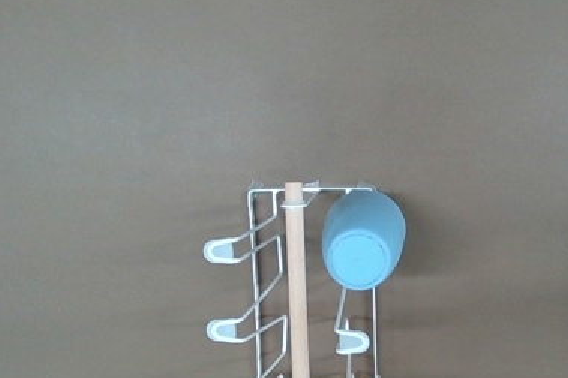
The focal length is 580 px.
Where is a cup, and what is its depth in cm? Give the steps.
Pixel: (364, 240)
Edges: (322, 240), (405, 240)
Size in pixels = 405 − 322 = 83 px
True size ≈ 7.3 cm
Distance = focal length × true size / size in pixels = 580 × 7.3 / 83 = 51.0 cm
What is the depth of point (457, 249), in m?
0.629
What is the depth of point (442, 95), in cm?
60.3
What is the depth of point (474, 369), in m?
0.650
